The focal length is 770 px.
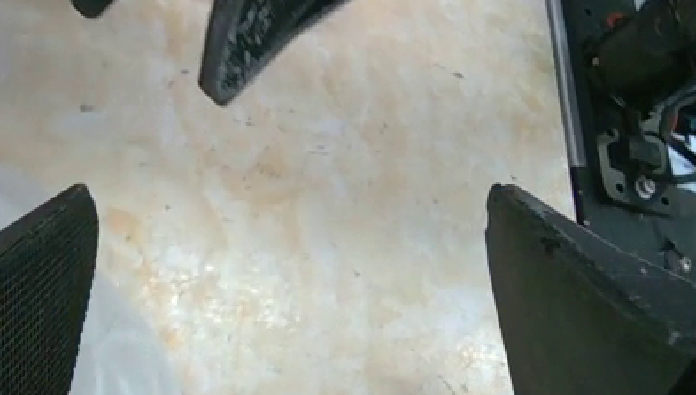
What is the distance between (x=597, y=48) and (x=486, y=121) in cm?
11.5

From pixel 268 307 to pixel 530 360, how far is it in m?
0.242

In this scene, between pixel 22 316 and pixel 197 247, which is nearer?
pixel 22 316

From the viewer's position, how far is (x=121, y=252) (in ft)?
1.079

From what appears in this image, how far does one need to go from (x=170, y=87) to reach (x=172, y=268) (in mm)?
91

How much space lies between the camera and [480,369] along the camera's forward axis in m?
0.409

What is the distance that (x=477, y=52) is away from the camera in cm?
49.9

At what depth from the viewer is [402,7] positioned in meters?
0.477

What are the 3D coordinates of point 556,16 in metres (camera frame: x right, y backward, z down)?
(0.151, -0.557, -0.132)

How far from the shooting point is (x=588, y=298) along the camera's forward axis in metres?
0.101

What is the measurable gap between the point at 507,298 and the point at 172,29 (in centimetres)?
29.0

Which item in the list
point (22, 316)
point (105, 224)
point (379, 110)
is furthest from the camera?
point (379, 110)

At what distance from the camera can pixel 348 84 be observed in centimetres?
43.1

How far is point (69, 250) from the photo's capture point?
0.417 ft

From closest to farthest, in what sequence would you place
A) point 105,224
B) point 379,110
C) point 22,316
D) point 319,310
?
1. point 22,316
2. point 105,224
3. point 319,310
4. point 379,110

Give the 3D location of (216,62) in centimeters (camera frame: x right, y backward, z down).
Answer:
(-3.5, -20.2, -3.6)

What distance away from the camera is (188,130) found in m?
0.367

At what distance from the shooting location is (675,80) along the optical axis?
0.497 metres

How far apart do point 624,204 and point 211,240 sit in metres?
0.281

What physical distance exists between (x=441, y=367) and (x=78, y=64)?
0.757 feet

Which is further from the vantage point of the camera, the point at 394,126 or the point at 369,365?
the point at 394,126

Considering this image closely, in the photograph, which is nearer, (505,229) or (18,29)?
(505,229)

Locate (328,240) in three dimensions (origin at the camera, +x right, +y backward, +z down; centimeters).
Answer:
(-1.1, -38.8, 2.0)
